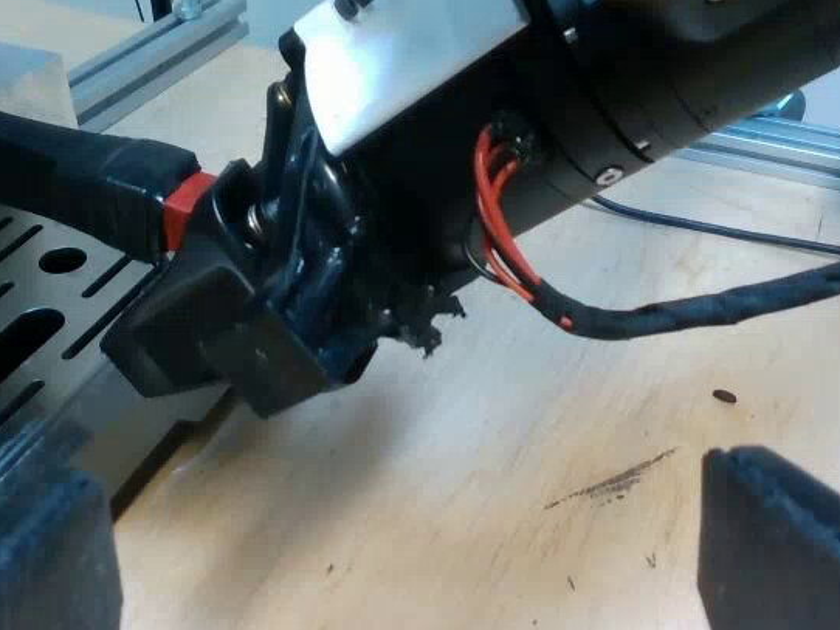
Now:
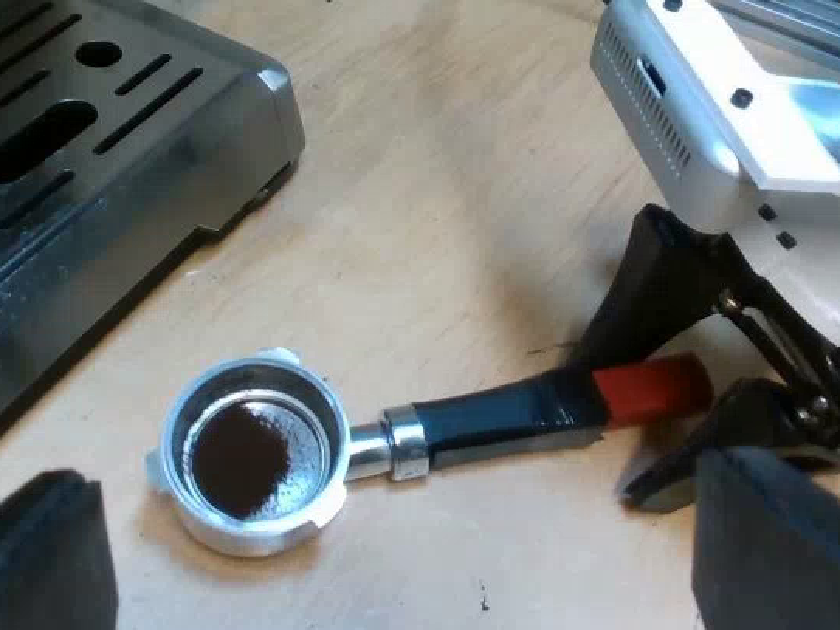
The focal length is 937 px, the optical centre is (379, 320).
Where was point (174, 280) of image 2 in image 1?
[159, 481]
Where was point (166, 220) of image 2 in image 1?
[144, 418]
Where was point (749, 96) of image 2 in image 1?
moved
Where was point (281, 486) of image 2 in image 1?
out of view
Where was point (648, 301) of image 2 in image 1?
moved
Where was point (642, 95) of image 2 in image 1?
moved
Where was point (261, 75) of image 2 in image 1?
hidden
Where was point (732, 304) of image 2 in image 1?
moved
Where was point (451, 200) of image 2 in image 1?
[439, 358]
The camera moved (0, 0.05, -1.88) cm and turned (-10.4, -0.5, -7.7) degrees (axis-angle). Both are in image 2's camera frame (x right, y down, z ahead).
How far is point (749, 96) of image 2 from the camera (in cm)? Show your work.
Same point in image 1: it moved, so can't triangulate
Depth by eye ≈ 26.8 cm
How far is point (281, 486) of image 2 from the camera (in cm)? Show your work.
Same point in image 1: out of view, so can't triangulate
Depth by eye ≈ 31.0 cm
